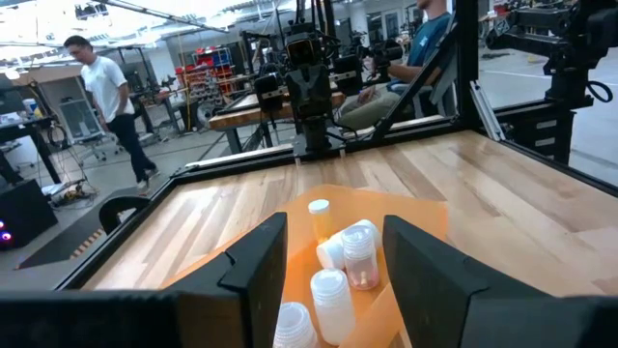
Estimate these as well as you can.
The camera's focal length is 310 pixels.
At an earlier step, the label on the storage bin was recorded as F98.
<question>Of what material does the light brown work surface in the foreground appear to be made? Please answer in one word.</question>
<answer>Wood</answer>
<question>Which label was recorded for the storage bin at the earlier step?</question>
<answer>The label recorded for the storage bin was F98.</answer>
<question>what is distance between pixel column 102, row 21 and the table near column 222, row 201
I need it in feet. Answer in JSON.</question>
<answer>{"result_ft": 18.1}</answer>
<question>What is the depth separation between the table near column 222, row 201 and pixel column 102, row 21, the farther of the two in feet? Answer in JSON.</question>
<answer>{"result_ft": 13.1}</answer>
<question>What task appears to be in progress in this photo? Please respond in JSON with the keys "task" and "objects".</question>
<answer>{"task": "picking up or arranging small containers", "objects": "small capped bottles"}</answer>
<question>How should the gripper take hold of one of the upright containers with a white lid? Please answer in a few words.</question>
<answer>Gently, around its sides, keeping it upright</answer>
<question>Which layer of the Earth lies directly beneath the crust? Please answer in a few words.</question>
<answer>The mantle</answer>
